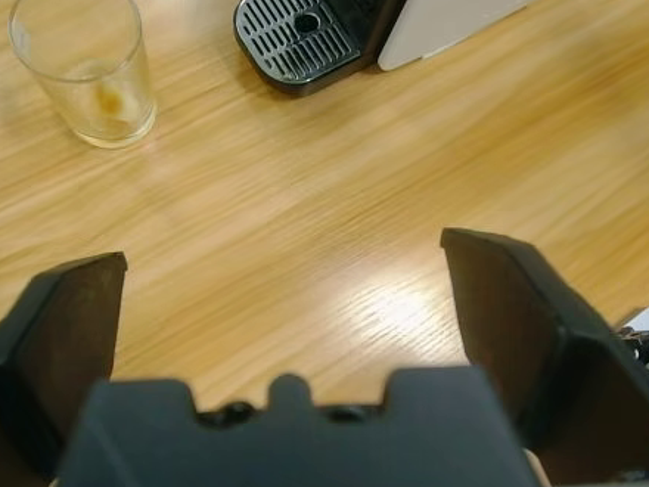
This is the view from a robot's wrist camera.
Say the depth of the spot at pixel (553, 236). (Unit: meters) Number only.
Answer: 0.374
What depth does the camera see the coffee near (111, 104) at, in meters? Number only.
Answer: 0.264
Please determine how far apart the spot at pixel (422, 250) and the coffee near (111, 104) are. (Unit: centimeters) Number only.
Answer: 23.8
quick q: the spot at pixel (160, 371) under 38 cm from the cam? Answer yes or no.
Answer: Yes
